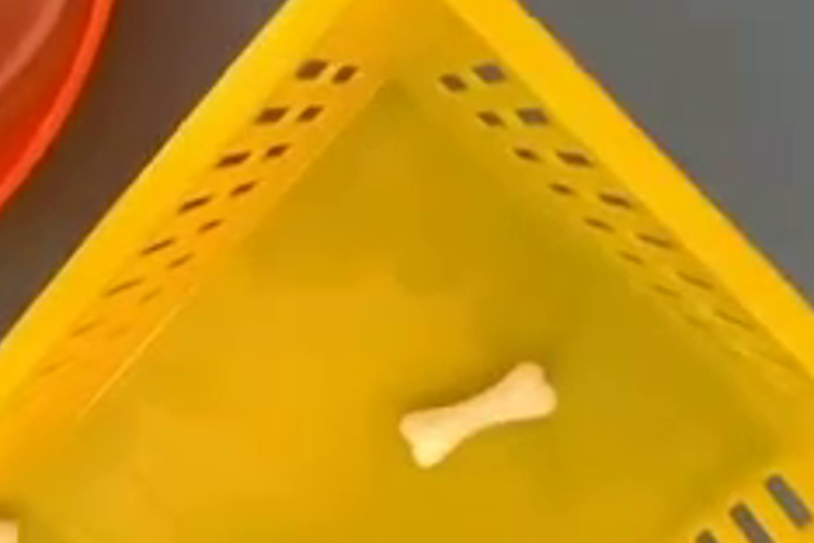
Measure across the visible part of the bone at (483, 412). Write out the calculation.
Actual size ≈ 2.3 cm
Endpoints: (411, 444), (548, 384)
Size in pixels = √((548 - 411)² + (444 - 384)²) = 150 px
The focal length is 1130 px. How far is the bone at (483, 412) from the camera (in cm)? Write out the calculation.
Distance from the camera = focal length × actual size / size in pixels = 1130 × 2.3 / 150 = 17.3 cm
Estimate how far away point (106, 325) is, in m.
0.14
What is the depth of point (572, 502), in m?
0.19
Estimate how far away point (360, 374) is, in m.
0.18
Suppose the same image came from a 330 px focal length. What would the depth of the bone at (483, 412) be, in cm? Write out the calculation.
Distance from the camera = focal length × actual size / size in pixels = 330 × 2.3 / 150 = 5.1 cm
